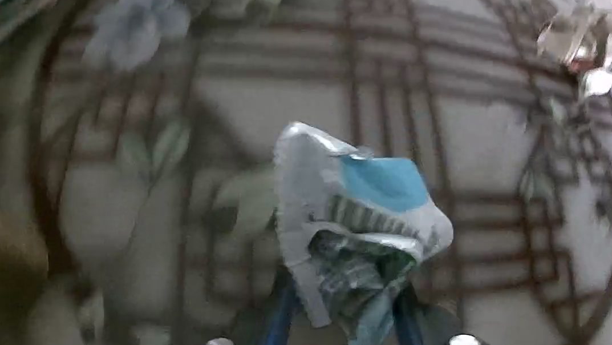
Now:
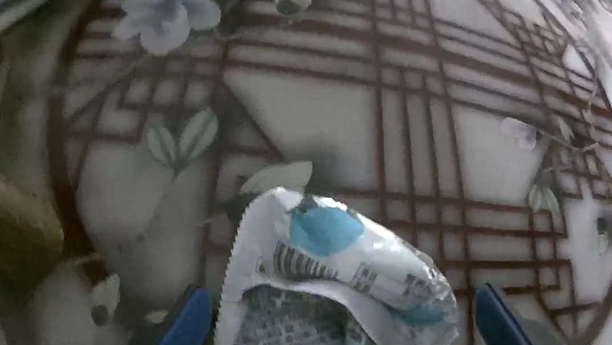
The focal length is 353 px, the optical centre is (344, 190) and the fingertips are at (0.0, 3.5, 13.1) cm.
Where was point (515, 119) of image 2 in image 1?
[502, 104]
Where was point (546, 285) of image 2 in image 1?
[542, 277]
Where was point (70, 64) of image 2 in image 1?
[47, 85]
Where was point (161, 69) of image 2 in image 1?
[132, 84]
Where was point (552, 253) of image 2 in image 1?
[548, 243]
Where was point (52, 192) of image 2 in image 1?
[36, 216]
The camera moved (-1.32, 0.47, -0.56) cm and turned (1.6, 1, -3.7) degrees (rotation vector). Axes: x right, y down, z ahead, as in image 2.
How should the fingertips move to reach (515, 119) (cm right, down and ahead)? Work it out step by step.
Same point in image 1: (502, 104)
Lens distortion: too large to triangulate
Depth ≈ 20.8 cm
Right of the camera ≈ 11.2 cm
Down from the camera ≈ -4.6 cm
Offset = (right, down, depth) − fingertips = (11.2, -4.6, 20.8) − (0.0, 3.5, 13.1) = (11.2, -8.1, 7.7) cm
If I closed now, would that point be between the fingertips? no
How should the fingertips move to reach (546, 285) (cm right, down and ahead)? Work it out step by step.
Same point in image 1: (542, 277)
Lens distortion: too large to triangulate
Depth ≈ 16.8 cm
Right of the camera ≈ 11.2 cm
Down from the camera ≈ 5.3 cm
Offset = (right, down, depth) − fingertips = (11.2, 5.3, 16.8) − (0.0, 3.5, 13.1) = (11.2, 1.8, 3.7) cm
If I closed now, would that point be between the fingertips? no
